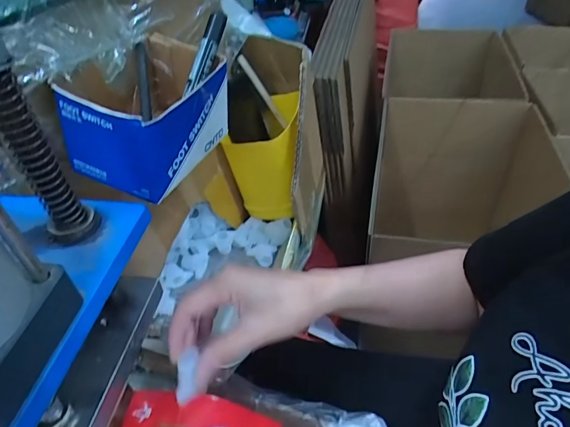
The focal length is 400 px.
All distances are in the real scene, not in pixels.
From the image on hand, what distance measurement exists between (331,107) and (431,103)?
0.349 m

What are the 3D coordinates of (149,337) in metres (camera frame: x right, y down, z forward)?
(-0.149, 0.136, 0.435)

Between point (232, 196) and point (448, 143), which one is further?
point (448, 143)

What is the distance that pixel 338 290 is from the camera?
333mm

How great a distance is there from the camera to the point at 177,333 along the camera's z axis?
1.016ft

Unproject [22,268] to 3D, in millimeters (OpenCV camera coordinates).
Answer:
(-121, 26, 183)

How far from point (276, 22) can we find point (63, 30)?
96.9 centimetres

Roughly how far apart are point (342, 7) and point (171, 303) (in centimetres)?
136.9

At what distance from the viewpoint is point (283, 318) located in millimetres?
301

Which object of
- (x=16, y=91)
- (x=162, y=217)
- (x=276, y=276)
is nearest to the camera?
(x=16, y=91)

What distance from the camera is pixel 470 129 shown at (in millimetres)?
1076

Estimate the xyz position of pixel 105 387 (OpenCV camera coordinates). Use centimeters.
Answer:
(-12.1, 11.7, 26.7)

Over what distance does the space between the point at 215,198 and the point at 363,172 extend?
0.892 m

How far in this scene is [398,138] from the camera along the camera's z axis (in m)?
1.096

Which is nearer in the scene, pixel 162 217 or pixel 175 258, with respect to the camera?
pixel 162 217

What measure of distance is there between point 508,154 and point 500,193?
13.3 cm

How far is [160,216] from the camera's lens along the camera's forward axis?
0.429 meters

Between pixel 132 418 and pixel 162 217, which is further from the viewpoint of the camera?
pixel 162 217

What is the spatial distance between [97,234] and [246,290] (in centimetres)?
11.5

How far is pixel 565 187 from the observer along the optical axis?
116.7cm

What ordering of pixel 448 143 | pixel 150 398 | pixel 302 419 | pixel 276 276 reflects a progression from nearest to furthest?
1. pixel 276 276
2. pixel 150 398
3. pixel 302 419
4. pixel 448 143

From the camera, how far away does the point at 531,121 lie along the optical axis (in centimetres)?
106.6

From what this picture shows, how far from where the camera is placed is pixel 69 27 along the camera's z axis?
0.973 ft
